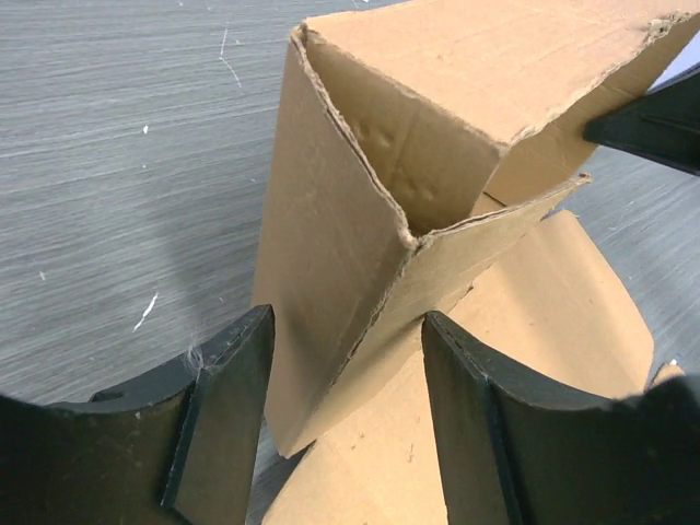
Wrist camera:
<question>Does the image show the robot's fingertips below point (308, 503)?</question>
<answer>no</answer>
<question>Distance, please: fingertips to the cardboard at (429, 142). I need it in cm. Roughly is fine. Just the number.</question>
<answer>7</answer>
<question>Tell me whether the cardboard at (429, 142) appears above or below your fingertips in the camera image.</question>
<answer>above</answer>
